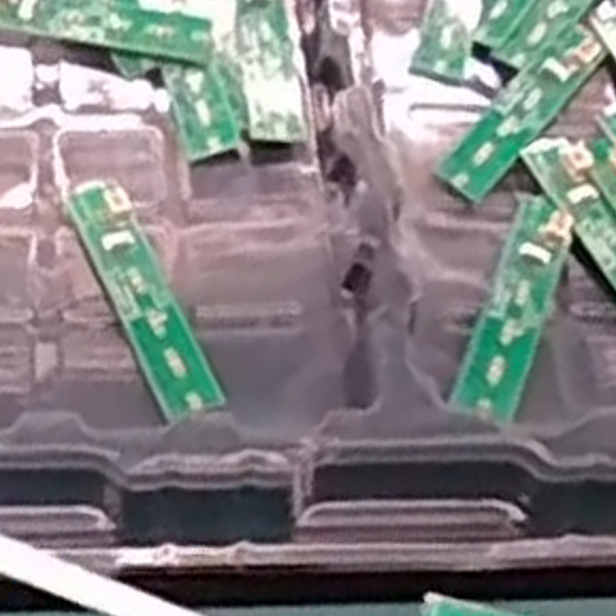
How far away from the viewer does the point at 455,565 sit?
0.412m

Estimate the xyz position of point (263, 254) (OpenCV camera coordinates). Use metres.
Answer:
(-0.013, -0.016, 0.441)

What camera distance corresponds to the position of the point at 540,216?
18.25 inches

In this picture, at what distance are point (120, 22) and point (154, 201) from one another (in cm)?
6.9

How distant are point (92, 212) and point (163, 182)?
0.027m

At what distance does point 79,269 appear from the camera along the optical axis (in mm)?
435

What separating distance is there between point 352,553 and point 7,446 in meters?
0.097

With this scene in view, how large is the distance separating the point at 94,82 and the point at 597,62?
0.165m

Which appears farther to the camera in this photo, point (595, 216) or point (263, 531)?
point (595, 216)

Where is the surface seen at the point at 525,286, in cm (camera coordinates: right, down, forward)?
(6.3, -0.6, 45.0)

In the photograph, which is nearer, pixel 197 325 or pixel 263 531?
pixel 263 531

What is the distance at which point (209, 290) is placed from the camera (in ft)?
1.442

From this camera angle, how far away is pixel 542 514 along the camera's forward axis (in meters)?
0.409

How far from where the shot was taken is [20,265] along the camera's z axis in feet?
1.440

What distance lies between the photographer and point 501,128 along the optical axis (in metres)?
0.481

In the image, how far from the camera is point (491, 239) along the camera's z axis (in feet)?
1.512

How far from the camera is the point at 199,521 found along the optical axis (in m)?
0.397

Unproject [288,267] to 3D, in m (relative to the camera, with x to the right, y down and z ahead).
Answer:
(-0.006, -0.012, 0.441)

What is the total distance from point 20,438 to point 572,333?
0.167 m

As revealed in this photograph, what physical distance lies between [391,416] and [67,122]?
154 millimetres
